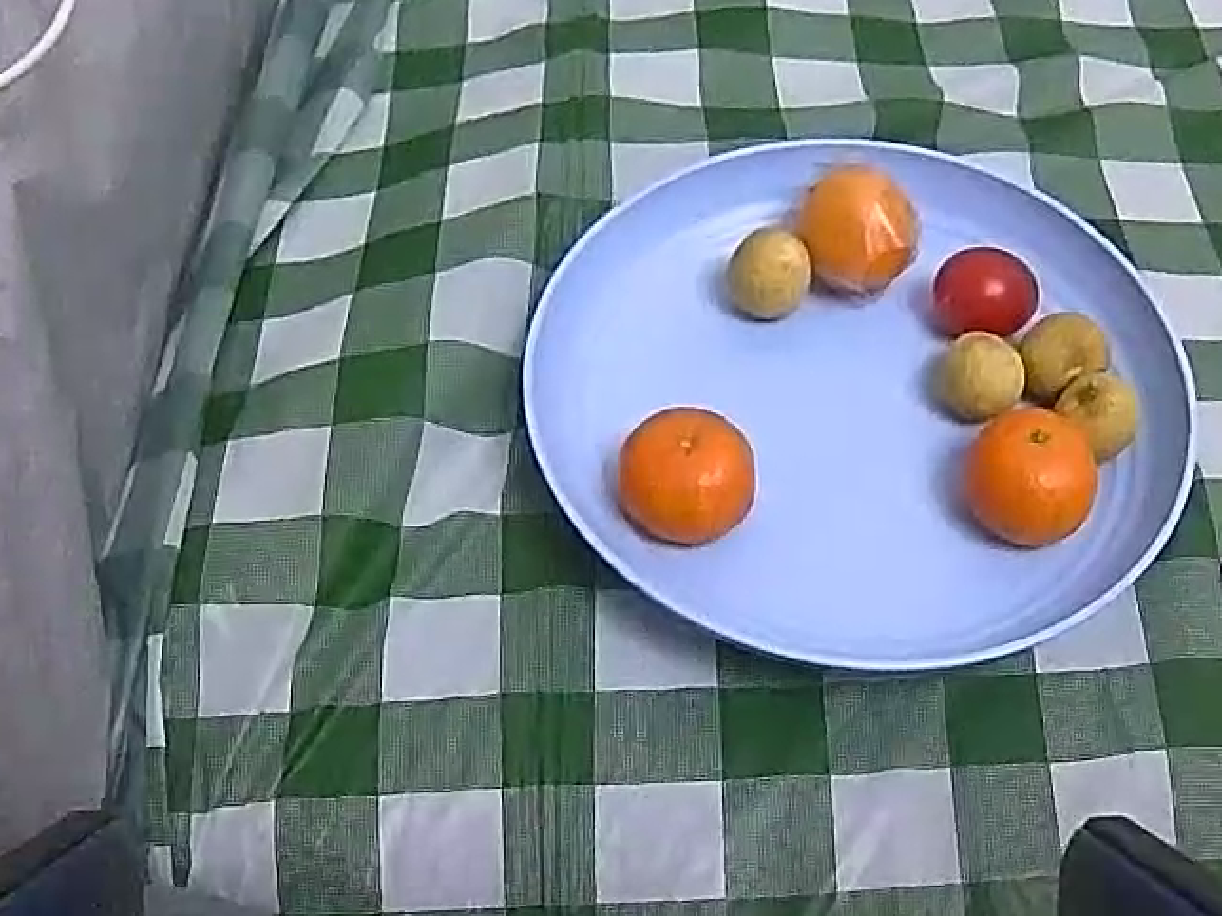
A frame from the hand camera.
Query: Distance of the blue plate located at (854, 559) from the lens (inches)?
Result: around 15.2 in
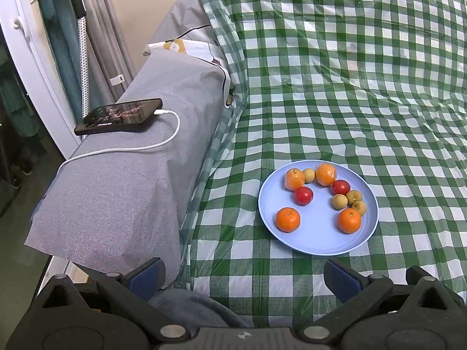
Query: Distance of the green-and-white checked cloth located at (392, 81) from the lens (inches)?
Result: around 23.0 in
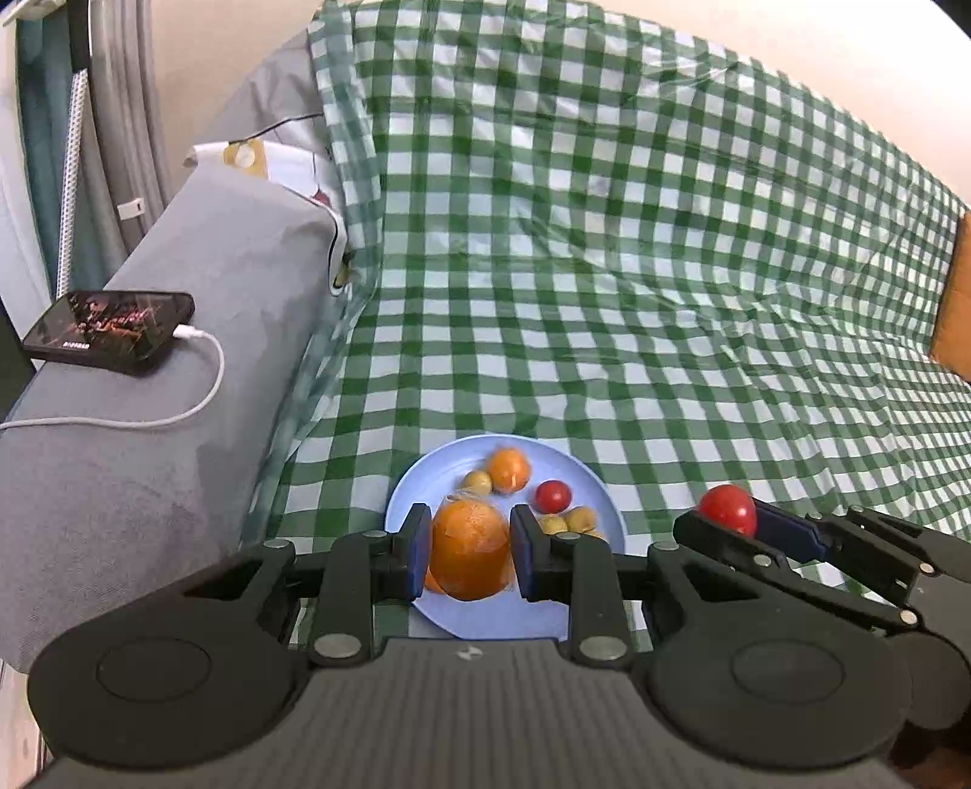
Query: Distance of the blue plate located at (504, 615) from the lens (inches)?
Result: around 12.4 in
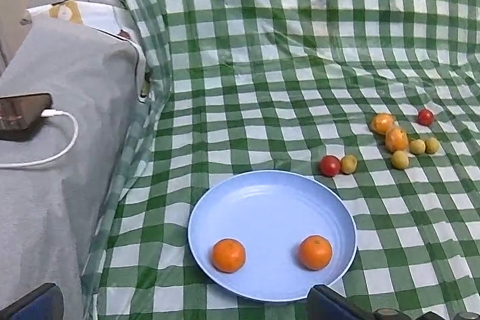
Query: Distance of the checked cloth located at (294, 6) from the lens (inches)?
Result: around 26.0 in
